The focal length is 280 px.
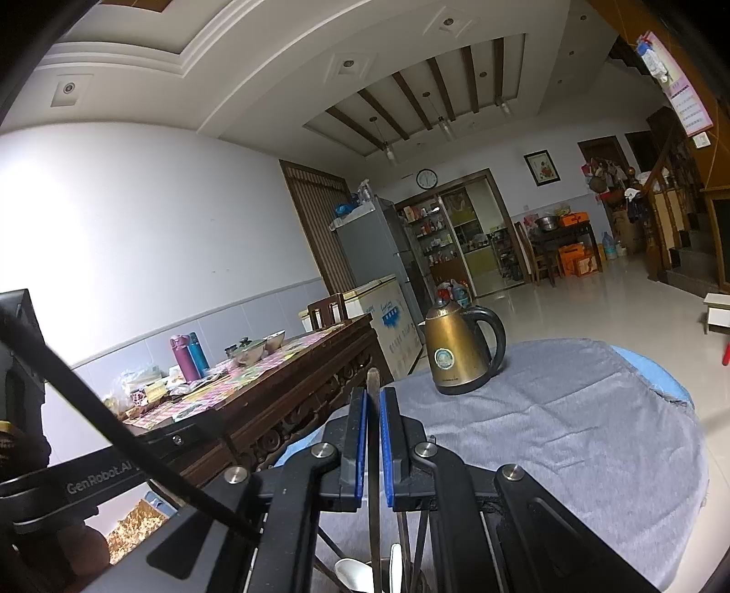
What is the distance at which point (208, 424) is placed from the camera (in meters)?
0.133

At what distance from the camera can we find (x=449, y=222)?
4.556 m

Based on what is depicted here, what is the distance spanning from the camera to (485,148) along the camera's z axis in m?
3.750

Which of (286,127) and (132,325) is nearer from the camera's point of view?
(132,325)

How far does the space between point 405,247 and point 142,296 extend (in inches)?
114.72

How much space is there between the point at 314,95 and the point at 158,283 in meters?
2.046

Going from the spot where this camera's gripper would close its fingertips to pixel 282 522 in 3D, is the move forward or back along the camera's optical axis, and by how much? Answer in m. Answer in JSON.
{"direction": "back", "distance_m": 0.078}

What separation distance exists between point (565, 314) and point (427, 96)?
2897 millimetres

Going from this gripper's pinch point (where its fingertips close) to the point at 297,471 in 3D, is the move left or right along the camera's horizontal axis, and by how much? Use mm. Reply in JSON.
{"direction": "left", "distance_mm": 21}

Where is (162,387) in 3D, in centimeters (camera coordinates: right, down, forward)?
(-87.6, 27.7, 92.6)

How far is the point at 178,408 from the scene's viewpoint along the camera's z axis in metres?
0.655

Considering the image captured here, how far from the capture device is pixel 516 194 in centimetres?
381.7

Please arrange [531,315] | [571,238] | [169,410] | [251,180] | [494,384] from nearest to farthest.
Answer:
[494,384], [169,410], [251,180], [531,315], [571,238]

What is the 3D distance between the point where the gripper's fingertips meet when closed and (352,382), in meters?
0.888

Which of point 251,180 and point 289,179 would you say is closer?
point 251,180

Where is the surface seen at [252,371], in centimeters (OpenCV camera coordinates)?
(-36.1, 15.5, 80.3)

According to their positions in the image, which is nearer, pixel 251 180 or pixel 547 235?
pixel 251 180

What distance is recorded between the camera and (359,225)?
10.285 feet

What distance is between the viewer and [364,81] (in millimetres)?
1880

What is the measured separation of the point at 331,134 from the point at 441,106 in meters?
1.508

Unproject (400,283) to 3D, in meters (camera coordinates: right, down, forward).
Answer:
(0.350, -0.435, 3.143)

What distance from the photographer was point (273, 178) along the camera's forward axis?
2.506 metres

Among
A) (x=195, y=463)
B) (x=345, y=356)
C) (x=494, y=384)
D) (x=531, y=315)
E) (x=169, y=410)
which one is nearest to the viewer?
(x=195, y=463)

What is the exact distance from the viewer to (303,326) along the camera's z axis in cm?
235.4

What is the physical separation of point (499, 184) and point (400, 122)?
1974mm

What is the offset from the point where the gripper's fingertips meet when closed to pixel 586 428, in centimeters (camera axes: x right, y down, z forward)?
(34.4, 13.4, 19.5)

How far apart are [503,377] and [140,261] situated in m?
1.796
